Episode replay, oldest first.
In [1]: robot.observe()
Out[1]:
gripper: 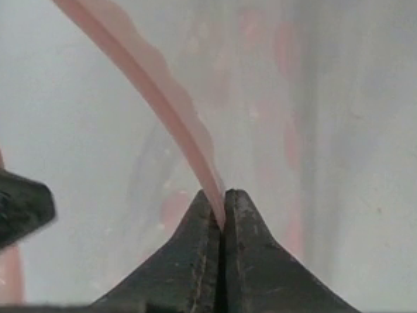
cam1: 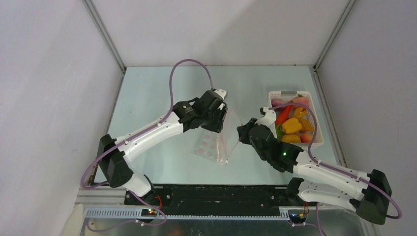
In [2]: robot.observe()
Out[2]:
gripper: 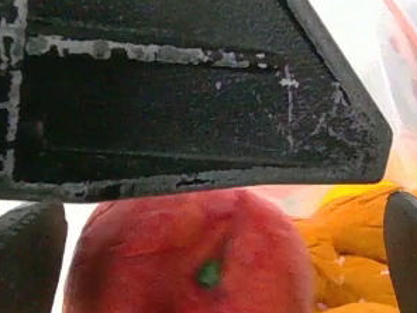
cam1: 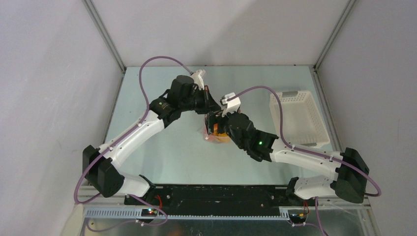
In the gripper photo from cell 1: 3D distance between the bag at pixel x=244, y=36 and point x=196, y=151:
8 centimetres
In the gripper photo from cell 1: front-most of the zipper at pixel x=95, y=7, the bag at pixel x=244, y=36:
the bag
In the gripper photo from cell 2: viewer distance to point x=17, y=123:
9 centimetres
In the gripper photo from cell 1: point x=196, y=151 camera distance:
37 centimetres
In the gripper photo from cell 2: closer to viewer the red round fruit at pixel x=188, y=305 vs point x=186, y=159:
point x=186, y=159
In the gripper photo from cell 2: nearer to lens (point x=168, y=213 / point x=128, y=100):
point x=128, y=100
